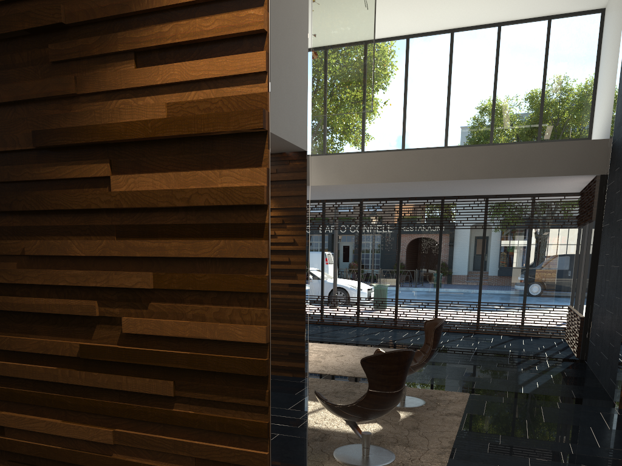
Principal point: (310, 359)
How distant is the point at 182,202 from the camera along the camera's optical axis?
147 centimetres

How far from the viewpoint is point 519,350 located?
9.08 m

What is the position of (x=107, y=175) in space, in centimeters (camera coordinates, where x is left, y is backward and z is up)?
(60, -156, 55)

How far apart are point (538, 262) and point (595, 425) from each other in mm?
6195

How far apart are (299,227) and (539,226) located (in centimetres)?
999

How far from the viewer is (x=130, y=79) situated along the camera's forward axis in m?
1.48

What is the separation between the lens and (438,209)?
425 inches

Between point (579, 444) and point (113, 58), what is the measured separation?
4.44 metres

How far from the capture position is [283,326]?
5.13ft

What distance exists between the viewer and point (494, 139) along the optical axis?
1028 centimetres

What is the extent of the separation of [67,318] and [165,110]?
0.74 meters

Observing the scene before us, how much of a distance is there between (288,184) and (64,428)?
1108 millimetres

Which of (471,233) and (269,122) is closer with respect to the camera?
(269,122)

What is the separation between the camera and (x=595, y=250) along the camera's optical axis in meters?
7.97

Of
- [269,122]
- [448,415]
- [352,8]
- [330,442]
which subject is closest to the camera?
[269,122]

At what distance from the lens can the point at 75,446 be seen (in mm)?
1804

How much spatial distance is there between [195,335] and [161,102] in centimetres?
66

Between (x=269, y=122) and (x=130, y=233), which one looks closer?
(x=269, y=122)

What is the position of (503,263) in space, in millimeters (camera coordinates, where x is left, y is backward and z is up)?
(-3895, -10611, 1940)

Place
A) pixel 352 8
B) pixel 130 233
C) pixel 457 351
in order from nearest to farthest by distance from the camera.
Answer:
pixel 130 233
pixel 352 8
pixel 457 351

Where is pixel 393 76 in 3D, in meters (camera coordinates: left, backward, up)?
(-1.70, -10.73, 5.79)

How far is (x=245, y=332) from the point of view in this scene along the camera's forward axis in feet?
4.85
